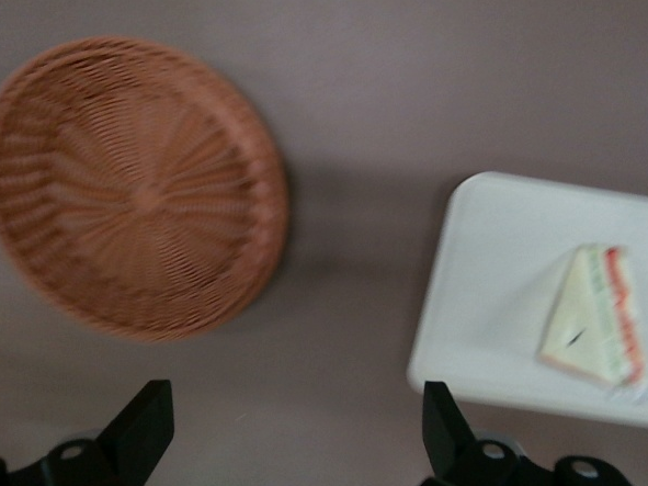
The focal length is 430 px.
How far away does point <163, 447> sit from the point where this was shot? about 138 millimeters
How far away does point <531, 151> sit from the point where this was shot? about 425 millimeters
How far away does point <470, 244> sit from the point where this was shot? about 456 millimeters
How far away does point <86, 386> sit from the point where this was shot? about 540 millimeters
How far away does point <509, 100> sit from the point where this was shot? about 412 millimeters
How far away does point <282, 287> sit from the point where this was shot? about 484 millimeters
